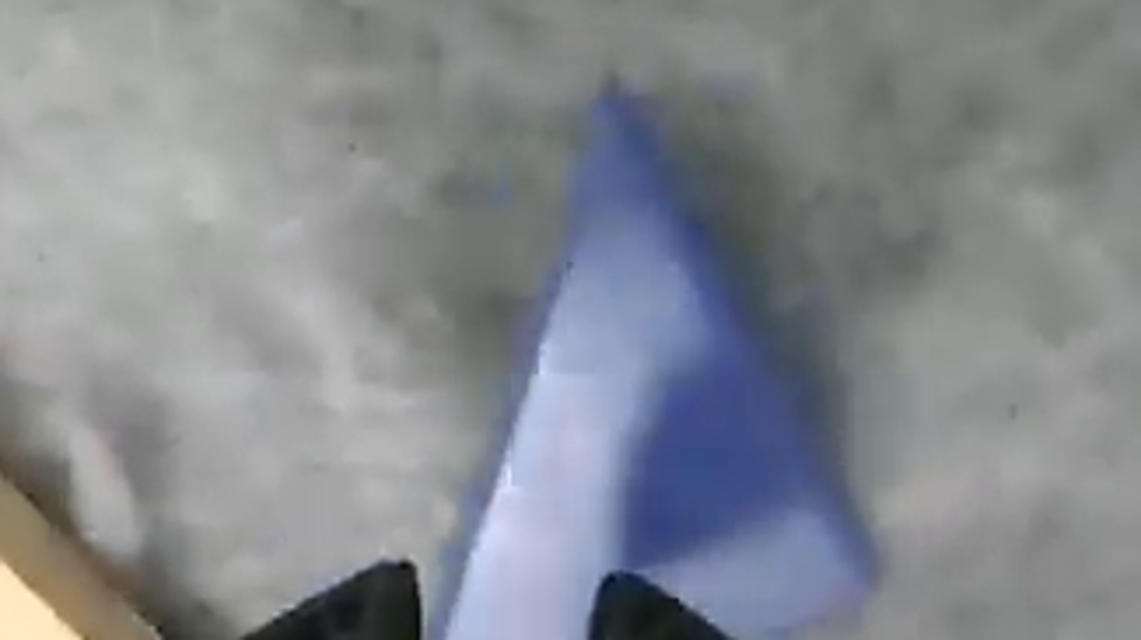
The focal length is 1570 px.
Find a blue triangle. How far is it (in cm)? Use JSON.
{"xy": [642, 449], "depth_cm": 13.4}
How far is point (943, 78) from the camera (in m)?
0.121
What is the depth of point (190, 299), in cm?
13.2
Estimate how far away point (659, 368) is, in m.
0.131
